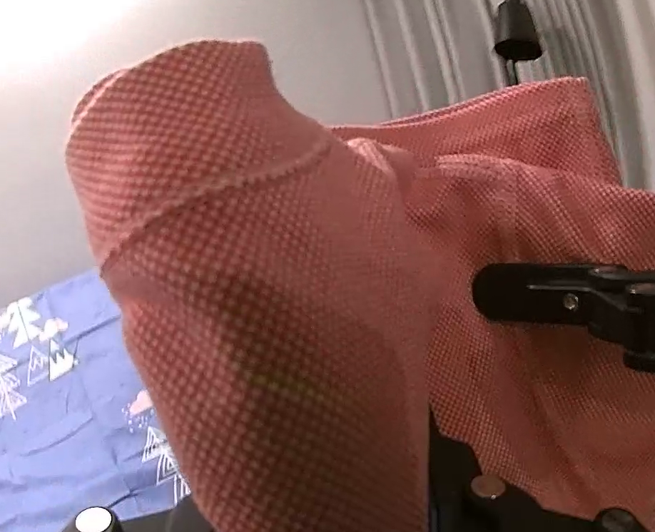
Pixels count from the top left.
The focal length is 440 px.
* **more distant: the spot at pixel [352, 469] or the spot at pixel [64, 176]:** the spot at pixel [64, 176]
* **nearer to lens (the spot at pixel [114, 409] / the spot at pixel [140, 157]):** the spot at pixel [140, 157]
* **nearer of the spot at pixel [211, 374] and the spot at pixel [349, 36]:** the spot at pixel [211, 374]
* **estimated depth of the spot at pixel [317, 346]:** 6.7 cm
* **Euclidean distance the spot at pixel [349, 36] to the spot at pixel [64, 176]:** 104.3 cm
